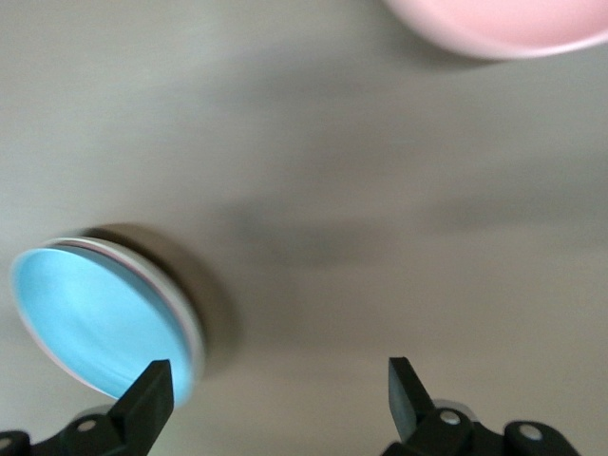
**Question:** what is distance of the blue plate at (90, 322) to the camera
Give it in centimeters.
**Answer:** 37.1

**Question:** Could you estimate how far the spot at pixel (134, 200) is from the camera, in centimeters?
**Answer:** 31.7

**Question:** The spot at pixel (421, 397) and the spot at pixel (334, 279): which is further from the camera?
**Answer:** spot at pixel (334, 279)

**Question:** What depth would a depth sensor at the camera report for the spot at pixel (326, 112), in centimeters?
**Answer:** 23.3

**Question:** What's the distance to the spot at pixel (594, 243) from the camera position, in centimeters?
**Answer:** 22.0

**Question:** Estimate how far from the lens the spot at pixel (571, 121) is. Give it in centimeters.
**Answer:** 19.5

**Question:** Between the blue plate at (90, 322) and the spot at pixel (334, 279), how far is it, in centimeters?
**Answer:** 26.0

